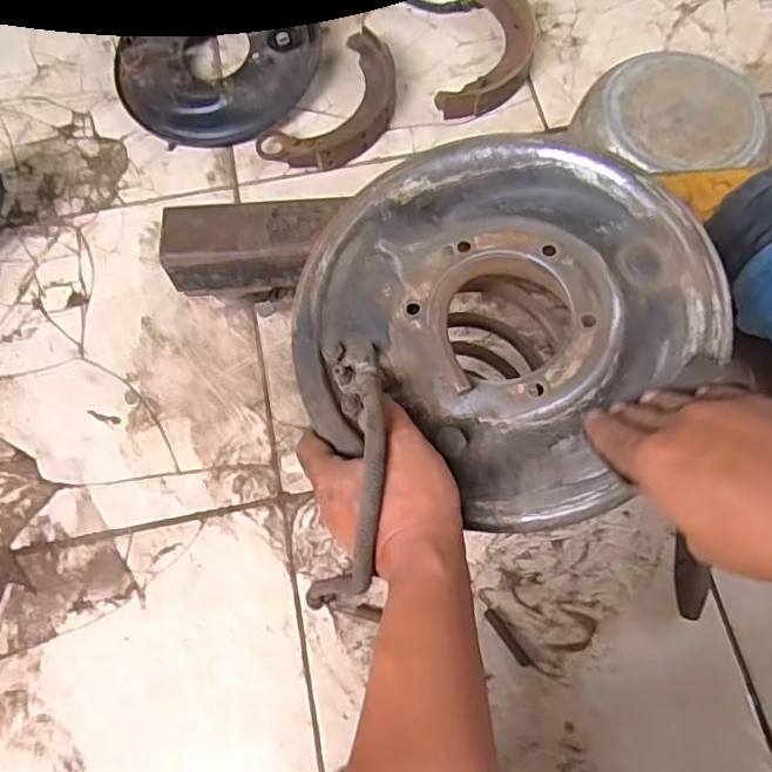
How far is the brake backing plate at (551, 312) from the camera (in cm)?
43.1
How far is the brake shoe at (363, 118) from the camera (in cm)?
85.2
